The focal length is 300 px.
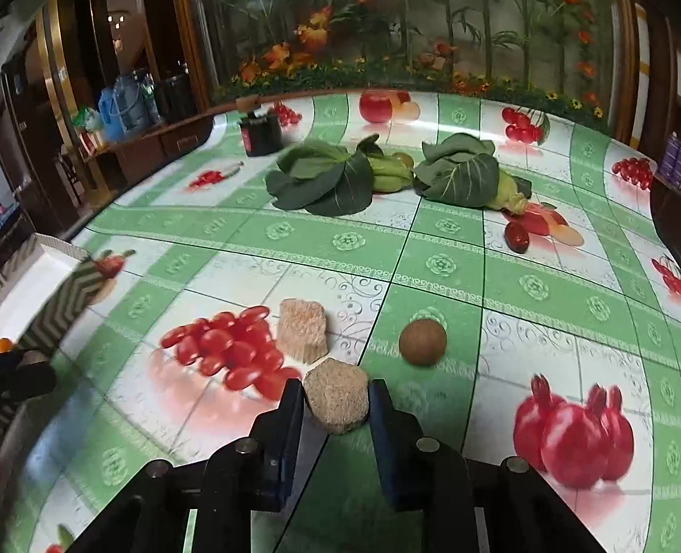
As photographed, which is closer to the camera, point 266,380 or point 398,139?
point 266,380

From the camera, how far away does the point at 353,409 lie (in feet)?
0.358

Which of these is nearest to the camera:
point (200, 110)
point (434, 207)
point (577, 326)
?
point (577, 326)

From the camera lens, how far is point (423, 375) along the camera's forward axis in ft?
0.443

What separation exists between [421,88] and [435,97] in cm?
77.0

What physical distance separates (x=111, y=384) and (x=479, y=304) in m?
0.235

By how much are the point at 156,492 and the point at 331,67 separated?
131.2cm

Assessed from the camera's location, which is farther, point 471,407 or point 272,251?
point 272,251

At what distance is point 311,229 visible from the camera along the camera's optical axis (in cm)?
23.3

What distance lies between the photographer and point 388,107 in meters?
0.387

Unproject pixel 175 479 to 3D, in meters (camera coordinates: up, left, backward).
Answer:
(-0.054, 0.045, -0.058)

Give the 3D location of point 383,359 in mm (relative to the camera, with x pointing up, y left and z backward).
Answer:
(-41, -22, -143)

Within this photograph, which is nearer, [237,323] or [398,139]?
[237,323]

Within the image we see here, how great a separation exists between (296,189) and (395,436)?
0.234 meters

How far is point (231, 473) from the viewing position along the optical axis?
59 mm

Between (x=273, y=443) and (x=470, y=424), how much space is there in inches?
3.56

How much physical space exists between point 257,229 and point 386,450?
0.682 ft

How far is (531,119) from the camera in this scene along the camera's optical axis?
0.996ft

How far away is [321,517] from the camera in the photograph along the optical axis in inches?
3.51

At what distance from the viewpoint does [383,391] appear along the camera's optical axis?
0.107 m

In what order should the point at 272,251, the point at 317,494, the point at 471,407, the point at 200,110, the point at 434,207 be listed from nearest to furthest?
the point at 317,494
the point at 471,407
the point at 272,251
the point at 434,207
the point at 200,110

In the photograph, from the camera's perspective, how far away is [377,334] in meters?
0.154

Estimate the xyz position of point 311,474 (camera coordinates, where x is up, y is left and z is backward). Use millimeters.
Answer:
(-81, 11, -103)
